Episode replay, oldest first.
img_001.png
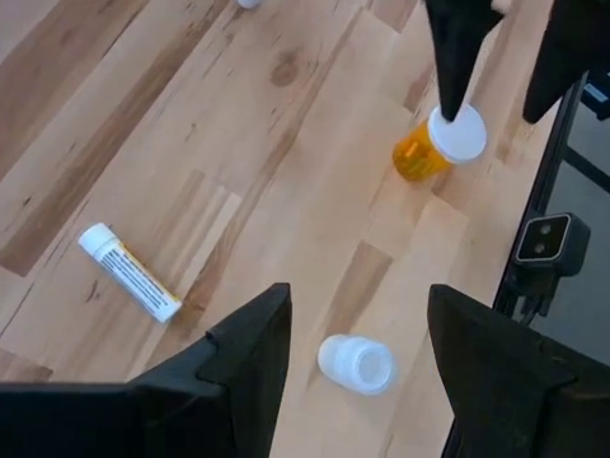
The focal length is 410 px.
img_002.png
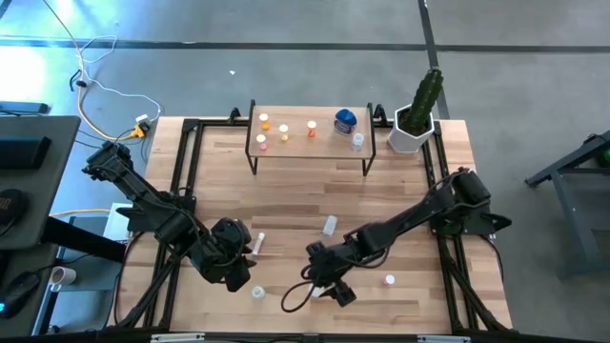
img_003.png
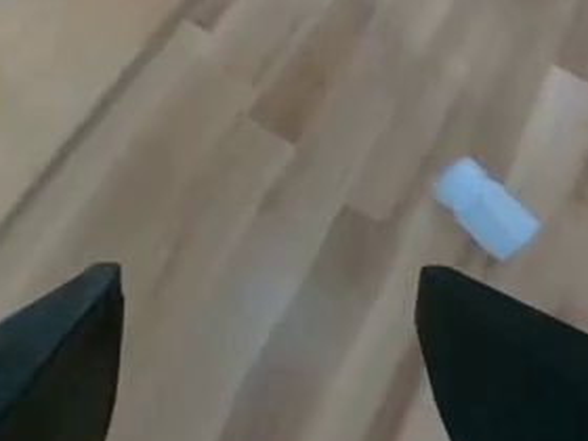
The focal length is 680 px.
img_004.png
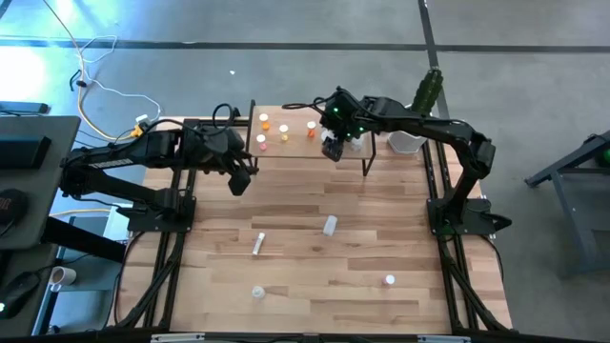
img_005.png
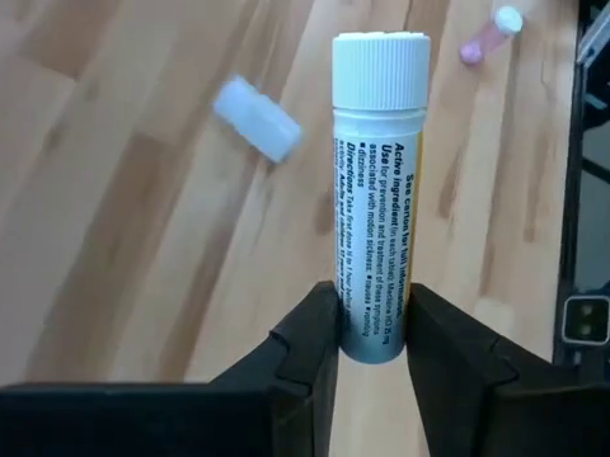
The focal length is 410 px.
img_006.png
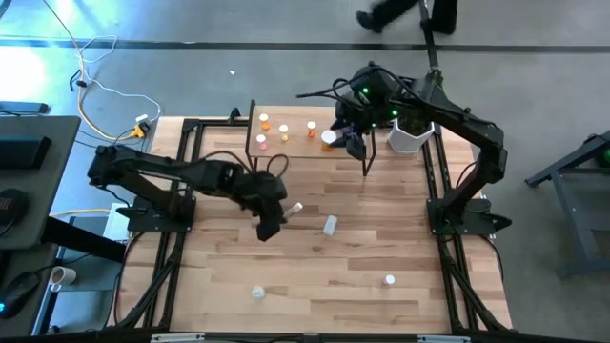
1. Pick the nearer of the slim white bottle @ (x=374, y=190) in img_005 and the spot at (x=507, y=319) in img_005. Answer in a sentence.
Between the slim white bottle @ (x=374, y=190) in img_005 and the spot at (x=507, y=319) in img_005, the one closer to the camera is the slim white bottle @ (x=374, y=190) in img_005.
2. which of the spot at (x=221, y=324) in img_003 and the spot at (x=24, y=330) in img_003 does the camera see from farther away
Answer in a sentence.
Of the spot at (x=221, y=324) in img_003 and the spot at (x=24, y=330) in img_003, the one with the larger depth is the spot at (x=221, y=324) in img_003.
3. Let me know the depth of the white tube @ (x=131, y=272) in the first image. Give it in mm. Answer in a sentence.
The camera's distance to the white tube @ (x=131, y=272) in the first image comes out to 261 millimeters.
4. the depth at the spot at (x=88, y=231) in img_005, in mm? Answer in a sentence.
From the lens, the spot at (x=88, y=231) in img_005 is about 276 millimeters away.
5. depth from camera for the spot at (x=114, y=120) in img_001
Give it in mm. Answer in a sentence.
The depth of the spot at (x=114, y=120) in img_001 is 290 millimeters.
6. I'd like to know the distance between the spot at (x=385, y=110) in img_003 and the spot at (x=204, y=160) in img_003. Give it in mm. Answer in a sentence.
The actual distance between the spot at (x=385, y=110) in img_003 and the spot at (x=204, y=160) in img_003 is close to 133 millimeters.
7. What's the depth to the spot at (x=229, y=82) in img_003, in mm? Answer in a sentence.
The estimated depth of the spot at (x=229, y=82) in img_003 from the camera is 452 millimeters.
